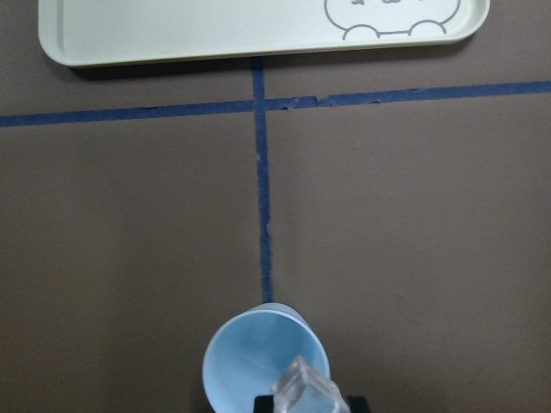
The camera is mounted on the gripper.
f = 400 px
measured depth of the surface at 1,224:
13.6 in.
distance camera to the surface at 121,77:
13.6 in.
distance camera to the surface at 535,311:
12.3 in.
the surface at 184,320 depth from viewpoint:
13.0 in.
the surface at 62,20 range from camera:
13.8 in.
